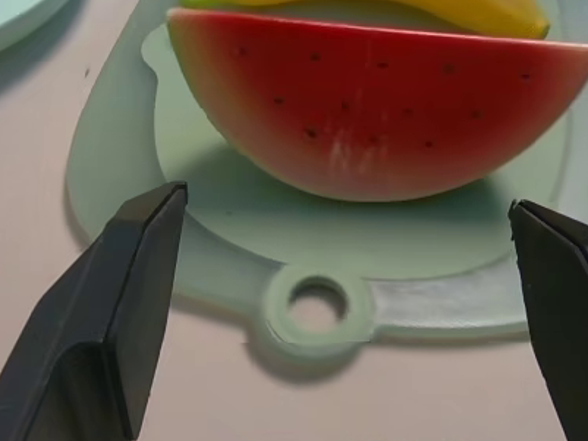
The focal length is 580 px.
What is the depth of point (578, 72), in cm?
16.3
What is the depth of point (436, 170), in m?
0.185
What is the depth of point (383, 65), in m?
0.166
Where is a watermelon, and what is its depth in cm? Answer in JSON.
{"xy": [351, 112], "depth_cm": 17.6}
